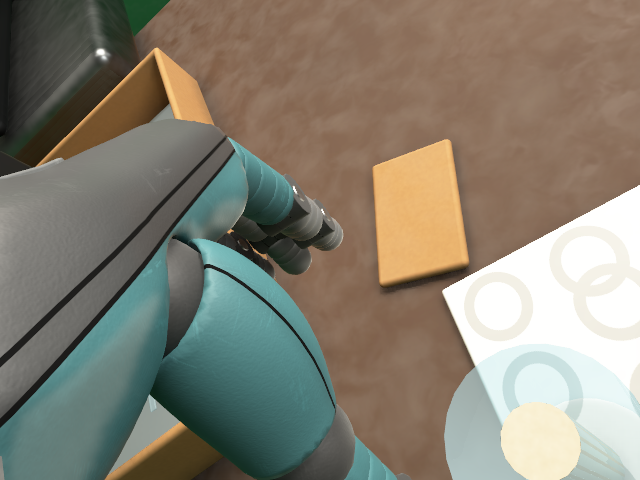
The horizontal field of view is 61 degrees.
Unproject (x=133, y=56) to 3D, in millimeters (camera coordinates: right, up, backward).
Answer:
(-361, 355, -1043)

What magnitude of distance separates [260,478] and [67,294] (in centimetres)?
5.9

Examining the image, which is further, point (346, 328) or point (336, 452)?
point (346, 328)

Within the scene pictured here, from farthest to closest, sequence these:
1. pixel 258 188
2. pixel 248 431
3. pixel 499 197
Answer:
pixel 499 197 > pixel 258 188 > pixel 248 431

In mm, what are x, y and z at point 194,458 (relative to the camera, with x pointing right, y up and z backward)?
(-136, -237, -584)

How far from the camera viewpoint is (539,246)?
0.50m

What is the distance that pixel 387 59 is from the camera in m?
0.73

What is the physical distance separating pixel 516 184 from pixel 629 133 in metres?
0.11

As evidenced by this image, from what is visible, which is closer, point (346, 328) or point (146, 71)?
point (346, 328)

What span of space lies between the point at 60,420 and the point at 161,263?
0.091ft

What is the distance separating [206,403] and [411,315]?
47.9 centimetres

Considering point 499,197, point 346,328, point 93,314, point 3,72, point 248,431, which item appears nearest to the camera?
point 93,314

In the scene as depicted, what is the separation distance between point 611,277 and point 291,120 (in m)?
0.49

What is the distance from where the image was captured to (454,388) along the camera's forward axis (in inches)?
19.64

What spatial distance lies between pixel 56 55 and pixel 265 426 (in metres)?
1.15

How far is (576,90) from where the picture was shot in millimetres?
553

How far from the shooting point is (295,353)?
97 mm

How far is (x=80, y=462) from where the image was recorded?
2.56 inches

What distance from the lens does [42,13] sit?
1.21m

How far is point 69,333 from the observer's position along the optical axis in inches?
2.47

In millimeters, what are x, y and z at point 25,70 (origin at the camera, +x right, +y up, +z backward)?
(-609, 351, -1115)

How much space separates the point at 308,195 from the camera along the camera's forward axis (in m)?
0.71

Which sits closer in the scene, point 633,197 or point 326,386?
point 326,386
